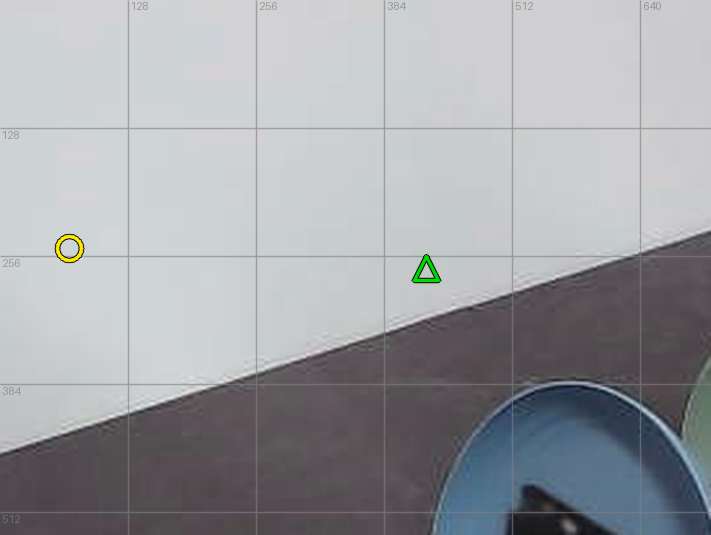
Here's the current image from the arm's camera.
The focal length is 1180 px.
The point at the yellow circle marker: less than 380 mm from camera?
No

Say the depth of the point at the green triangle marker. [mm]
Its depth is about 978 mm.

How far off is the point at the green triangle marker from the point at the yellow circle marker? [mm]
Roughly 299 mm in a straight line.

